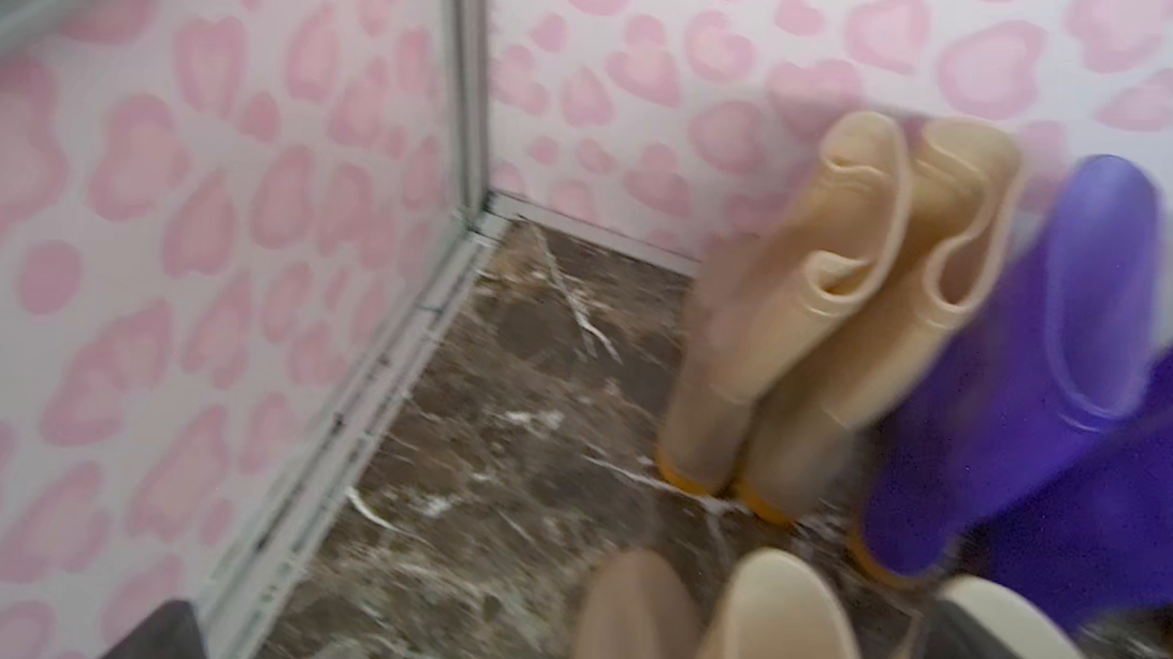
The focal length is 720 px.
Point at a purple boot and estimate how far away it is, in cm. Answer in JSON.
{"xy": [1031, 384], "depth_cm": 31.8}
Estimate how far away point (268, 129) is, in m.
0.464
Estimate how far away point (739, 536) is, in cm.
52.7
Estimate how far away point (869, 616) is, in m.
0.493
